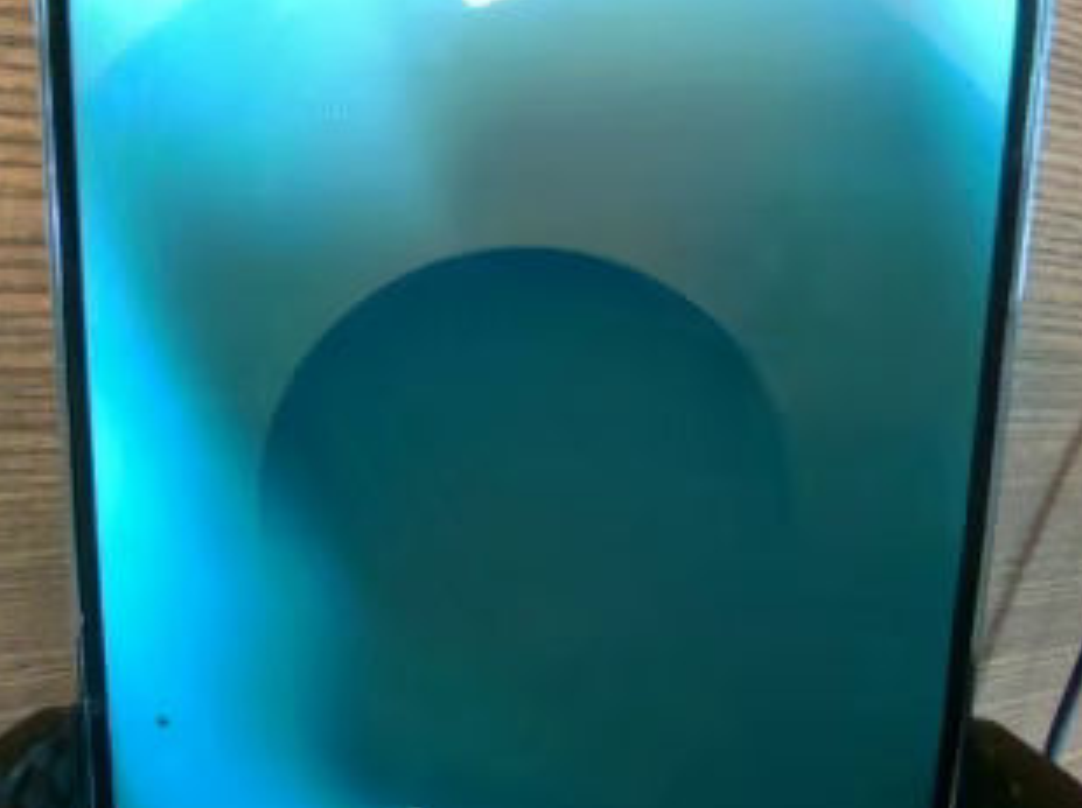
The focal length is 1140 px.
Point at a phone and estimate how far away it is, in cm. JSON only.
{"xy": [537, 141], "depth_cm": 7.6}
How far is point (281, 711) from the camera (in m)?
0.085
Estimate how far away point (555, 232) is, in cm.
7.8
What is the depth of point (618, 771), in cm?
8.8
